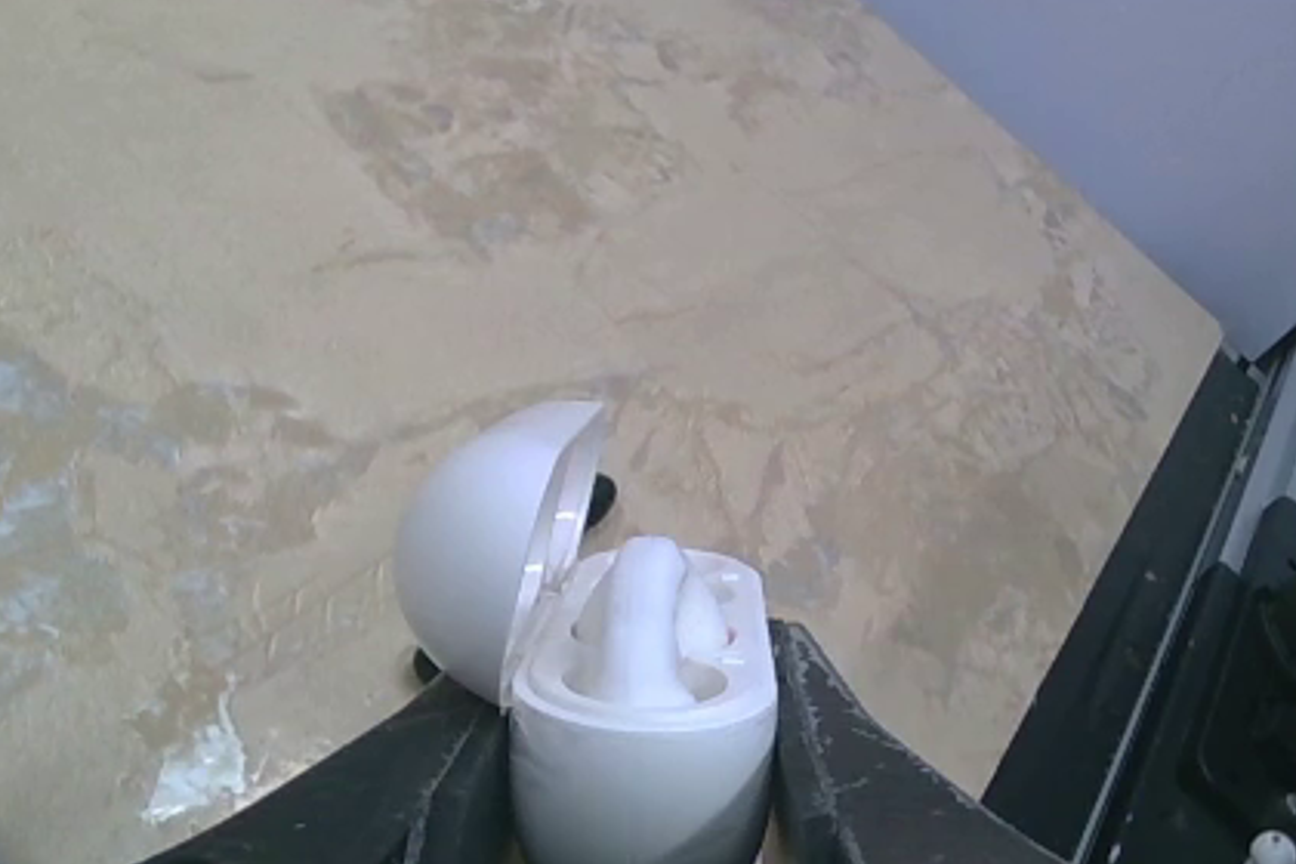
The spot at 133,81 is 0 centimetres above the table.
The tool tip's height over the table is 12 centimetres.
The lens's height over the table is 24 centimetres.
